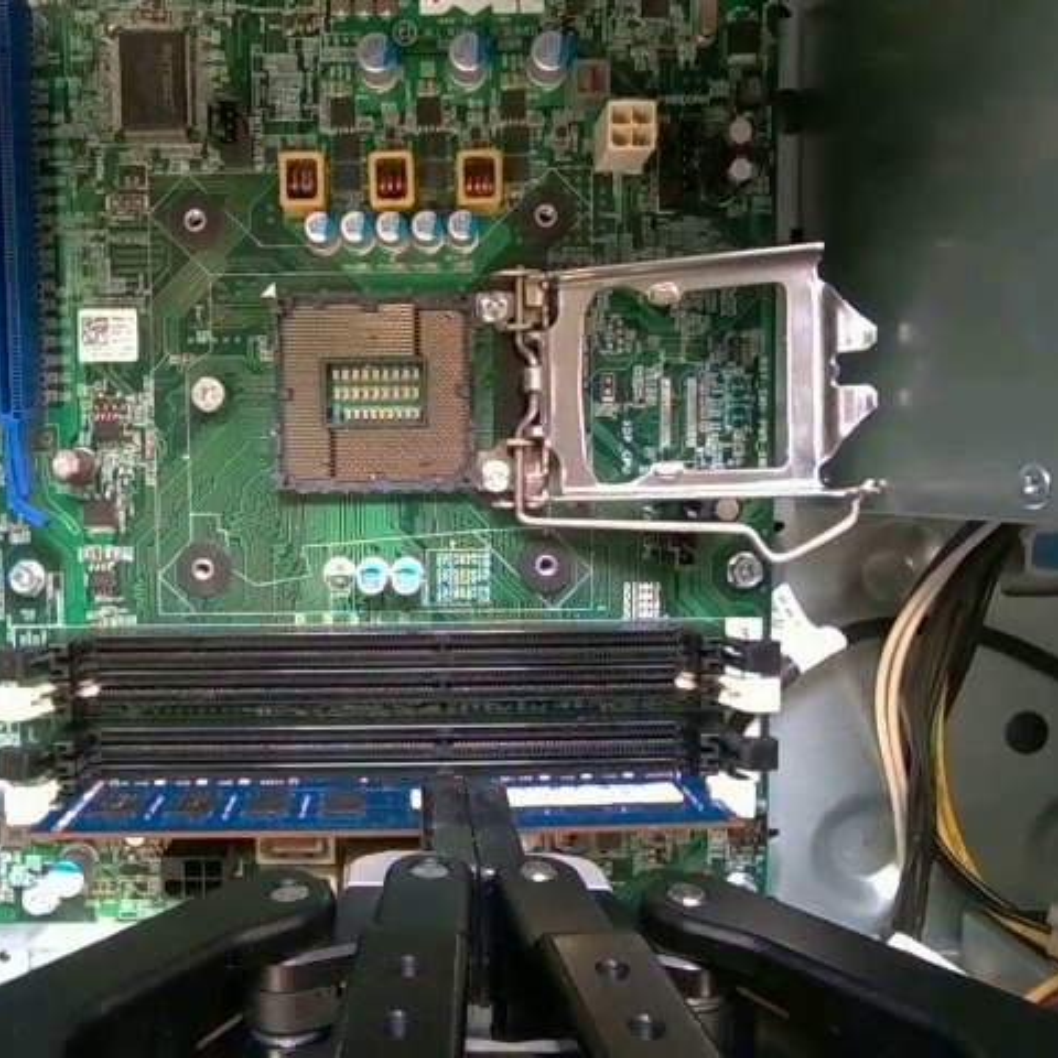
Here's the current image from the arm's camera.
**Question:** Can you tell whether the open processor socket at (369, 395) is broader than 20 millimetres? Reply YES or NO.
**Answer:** YES.

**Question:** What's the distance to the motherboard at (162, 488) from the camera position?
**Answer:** ~19.1 centimetres.

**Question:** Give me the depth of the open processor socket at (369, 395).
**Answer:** ~18.8 centimetres.

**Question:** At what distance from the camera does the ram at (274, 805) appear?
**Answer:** ~17.0 centimetres.

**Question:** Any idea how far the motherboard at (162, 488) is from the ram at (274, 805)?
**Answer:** ~7.2 centimetres.

